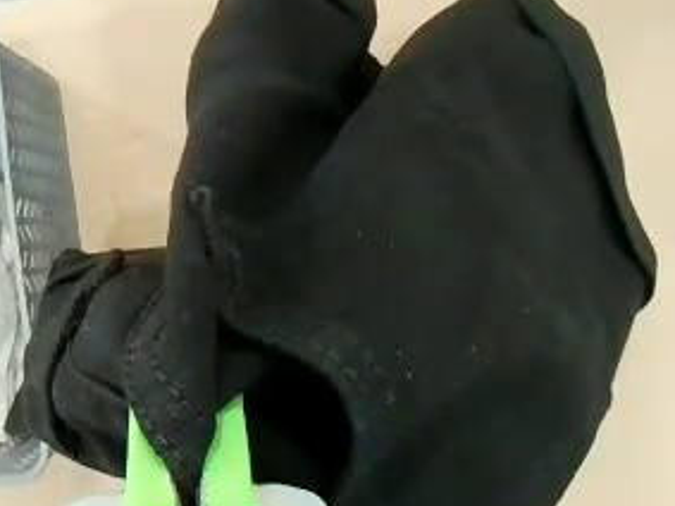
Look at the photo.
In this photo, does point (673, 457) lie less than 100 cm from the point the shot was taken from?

yes

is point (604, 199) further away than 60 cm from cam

no

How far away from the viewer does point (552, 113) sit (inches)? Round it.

From the viewpoint of this photo, point (552, 113) is 11 in away.

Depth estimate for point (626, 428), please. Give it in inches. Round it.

In this image, the depth of point (626, 428) is roughly 24 in.

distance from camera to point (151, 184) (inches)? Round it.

In this image, the depth of point (151, 184) is roughly 25 in.

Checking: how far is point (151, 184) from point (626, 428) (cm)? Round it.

Point (151, 184) and point (626, 428) are 40 cm apart.

